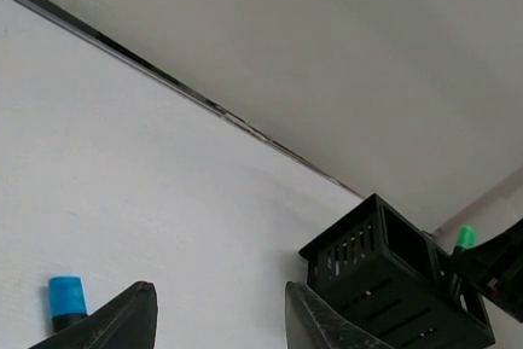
By how much, and which way, is the black organizer box seen at (377,268) off to the side of the gripper?
Approximately 5.8 inches right.
For alignment with the blue-capped marker seen at (67,290), is a rightward move of the end effector required?
no
What's the forward offset of the black organizer box seen at (377,268) from the fingertips along the tool axis?
7.8 inches from the fingertips.
